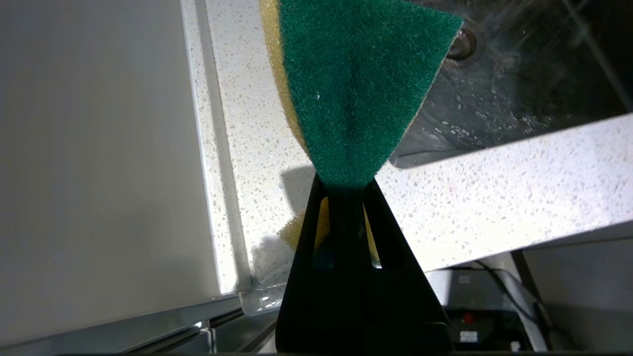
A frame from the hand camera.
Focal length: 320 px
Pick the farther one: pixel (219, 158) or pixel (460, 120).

pixel (460, 120)

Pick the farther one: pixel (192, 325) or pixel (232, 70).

pixel (232, 70)

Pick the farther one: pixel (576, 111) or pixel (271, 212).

pixel (576, 111)

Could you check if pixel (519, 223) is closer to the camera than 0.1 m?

no

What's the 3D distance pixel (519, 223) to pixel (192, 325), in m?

0.304 m

